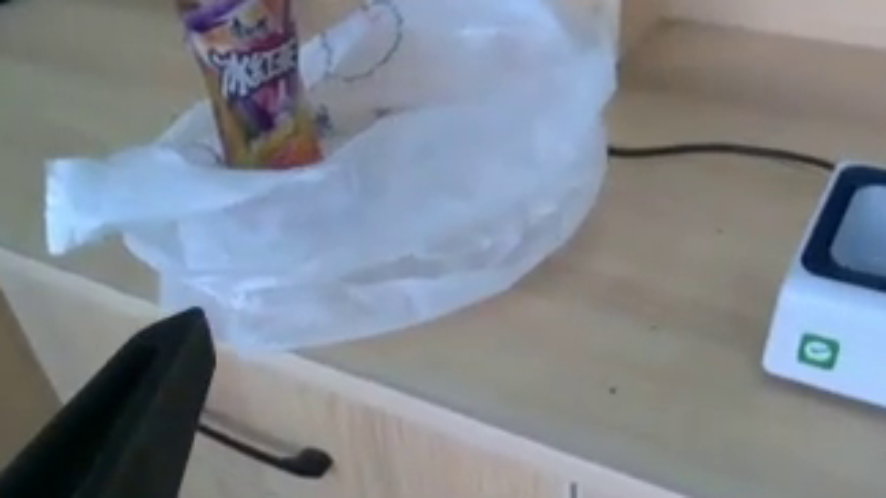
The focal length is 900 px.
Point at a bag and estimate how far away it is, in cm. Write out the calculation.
Location: (419, 154)
Endpoints: (163, 284), (608, 54)
Apparent size = sqrt((608 - 163)**2 + (284 - 54)**2) = 501 px
Real size ~ 25.2 cm
Distance from the camera = focal length * real size / apparent size = 900 * 25.2 / 501 = 45.3 cm
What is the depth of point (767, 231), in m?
0.492
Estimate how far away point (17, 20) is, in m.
0.823
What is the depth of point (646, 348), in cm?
43.8
